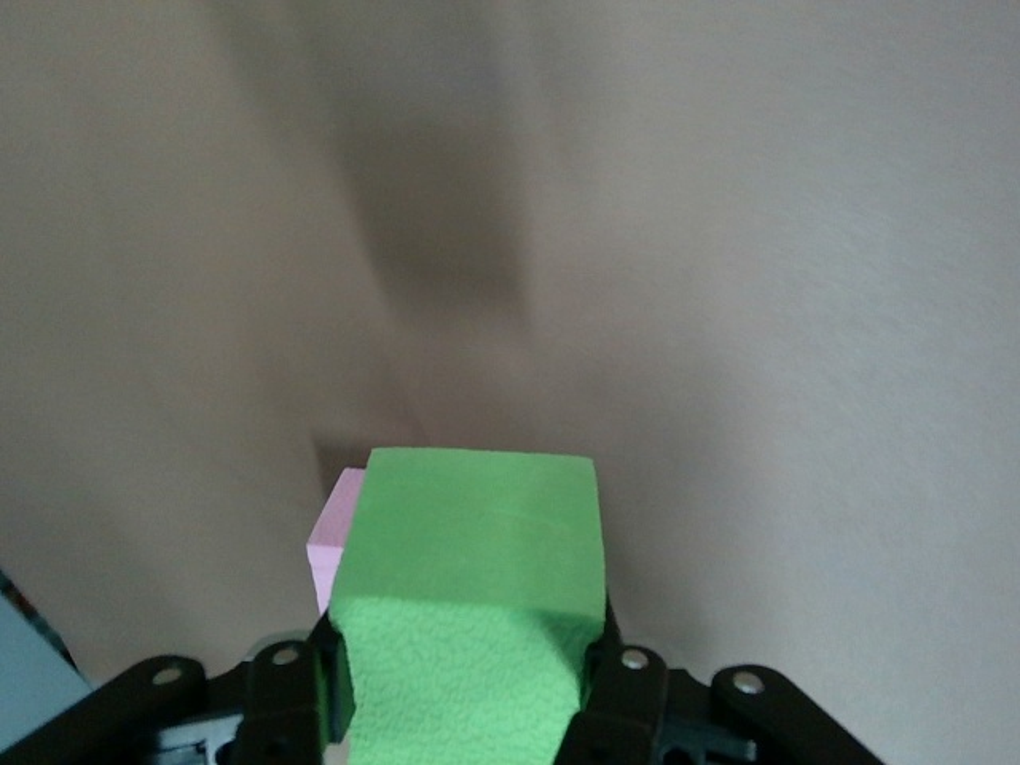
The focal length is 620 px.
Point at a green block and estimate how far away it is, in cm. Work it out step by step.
Location: (469, 601)
Edge pixels: (330, 606), (603, 606)
Size in the image = 603 - 330 = 273 px
True size ≈ 5.3 cm
Distance = focal length * true size / size in the image = 620 * 5.3 / 273 = 12.0 cm
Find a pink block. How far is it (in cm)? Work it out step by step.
Location: (327, 541)
Edge pixels: (314, 586), (347, 469)
Size in the image = sqrt((347 - 314)^2 + (586 - 469)^2) = 122 px
True size ≈ 6.1 cm
Distance = focal length * true size / size in the image = 620 * 6.1 / 122 = 31.0 cm
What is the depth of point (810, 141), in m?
0.22
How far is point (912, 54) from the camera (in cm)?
20.1
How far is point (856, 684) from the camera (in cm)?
35.4
